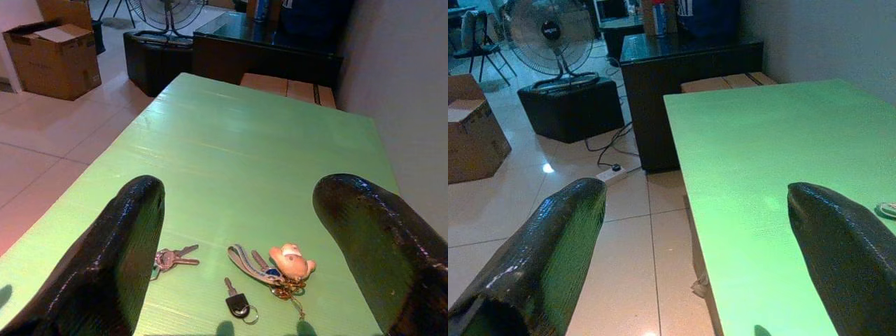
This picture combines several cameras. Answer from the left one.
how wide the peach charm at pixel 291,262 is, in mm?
The peach charm at pixel 291,262: about 41mm.

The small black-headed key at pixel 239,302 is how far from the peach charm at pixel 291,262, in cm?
That's roughly 6.3cm.

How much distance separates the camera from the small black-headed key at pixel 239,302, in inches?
The small black-headed key at pixel 239,302 sits about 10.3in away.

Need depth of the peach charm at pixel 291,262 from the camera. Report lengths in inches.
Around 10.9in.

